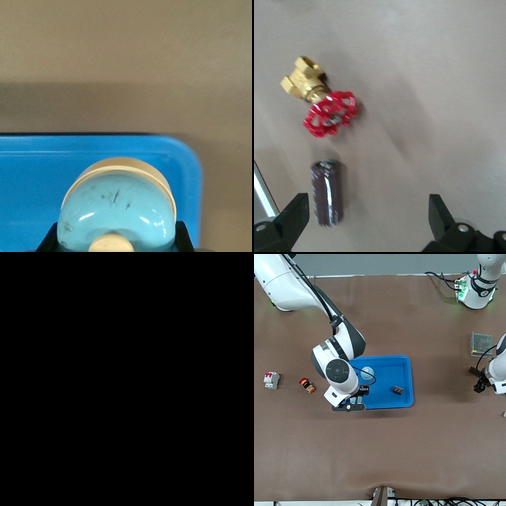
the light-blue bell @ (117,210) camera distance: 11.4 cm
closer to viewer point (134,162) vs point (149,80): Point (134,162)
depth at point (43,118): 24.2 cm
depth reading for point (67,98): 23.8 cm
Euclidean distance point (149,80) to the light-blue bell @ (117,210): 14.4 cm
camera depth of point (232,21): 22.1 cm
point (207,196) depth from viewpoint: 24.9 cm
